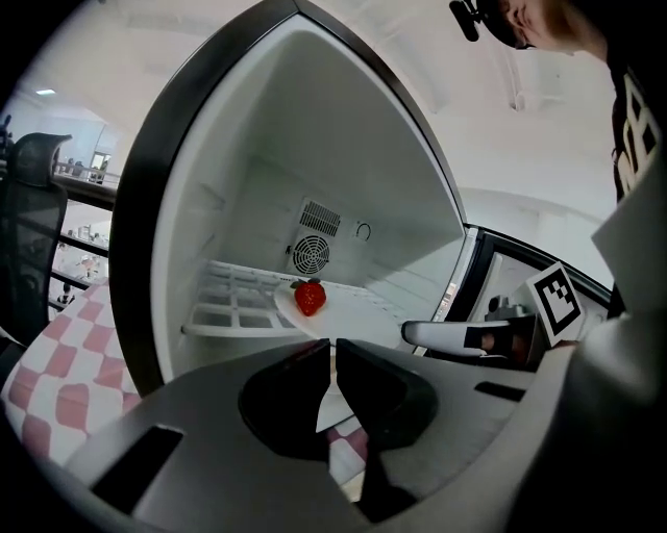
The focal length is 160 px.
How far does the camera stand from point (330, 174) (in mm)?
221

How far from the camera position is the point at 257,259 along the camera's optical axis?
0.839 feet

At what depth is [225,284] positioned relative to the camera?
15.5cm

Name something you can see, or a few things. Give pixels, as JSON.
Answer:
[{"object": "white plate", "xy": [349, 309]}]

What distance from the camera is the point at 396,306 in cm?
32.8

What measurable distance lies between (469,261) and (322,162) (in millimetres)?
303

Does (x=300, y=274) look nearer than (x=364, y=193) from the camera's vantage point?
No

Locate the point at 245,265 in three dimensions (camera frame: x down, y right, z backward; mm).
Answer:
(3, -149, -246)

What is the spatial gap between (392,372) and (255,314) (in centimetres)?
11.7

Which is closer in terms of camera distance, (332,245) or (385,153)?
(385,153)

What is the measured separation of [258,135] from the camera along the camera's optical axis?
152 mm

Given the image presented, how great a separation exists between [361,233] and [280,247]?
0.194 m

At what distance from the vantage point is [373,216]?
0.344 metres

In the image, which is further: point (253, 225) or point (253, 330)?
point (253, 225)

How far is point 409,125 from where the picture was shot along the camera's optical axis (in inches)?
3.48

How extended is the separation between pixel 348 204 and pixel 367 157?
0.172 meters

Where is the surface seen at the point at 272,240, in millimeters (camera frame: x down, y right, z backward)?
(-41, -105, -260)

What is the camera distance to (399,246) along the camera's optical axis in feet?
1.145
